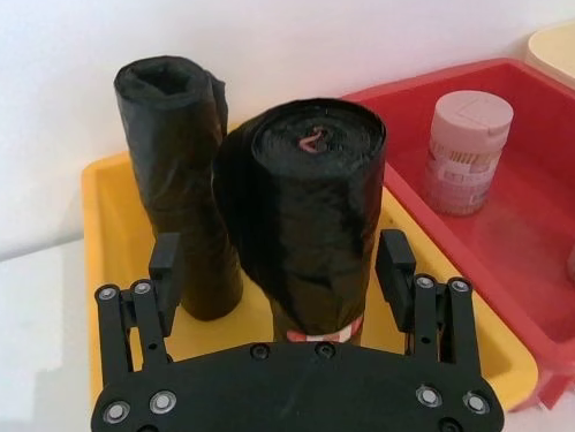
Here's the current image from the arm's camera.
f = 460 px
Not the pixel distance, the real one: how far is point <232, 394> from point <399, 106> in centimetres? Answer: 31.7 cm.
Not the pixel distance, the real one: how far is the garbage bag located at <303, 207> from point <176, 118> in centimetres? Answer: 7.9 cm.
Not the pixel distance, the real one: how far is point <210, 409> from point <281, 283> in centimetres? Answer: 7.5 cm.
